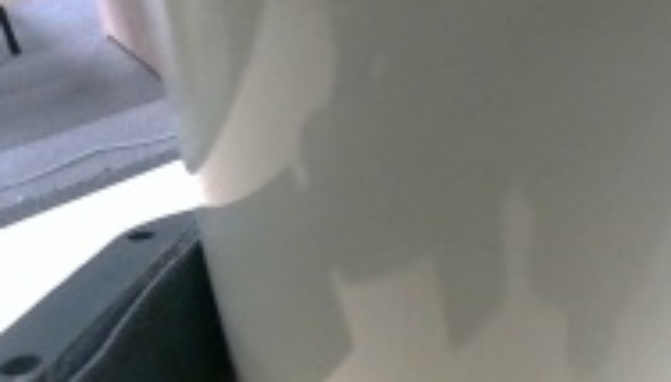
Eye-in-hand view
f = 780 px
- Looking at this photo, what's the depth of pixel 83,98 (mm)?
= 1881
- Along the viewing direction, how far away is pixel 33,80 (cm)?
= 197.0
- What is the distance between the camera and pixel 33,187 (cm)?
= 159.9
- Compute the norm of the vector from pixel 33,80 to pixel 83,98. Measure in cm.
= 16.8
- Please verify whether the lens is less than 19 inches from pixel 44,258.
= yes
